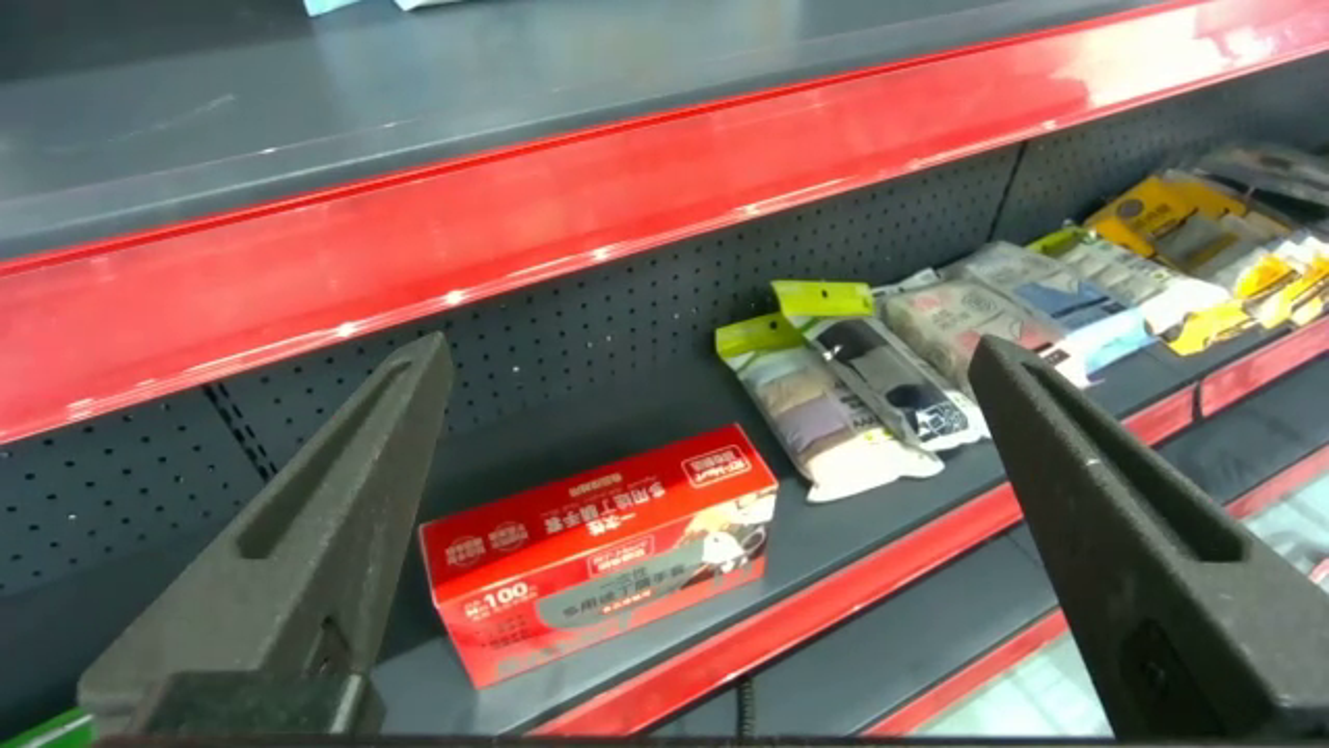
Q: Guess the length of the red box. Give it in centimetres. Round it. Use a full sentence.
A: Physically, the red box is about 24 centimetres in length.
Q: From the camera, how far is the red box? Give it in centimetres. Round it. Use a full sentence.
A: From the lens, the red box is about 44 centimetres away.
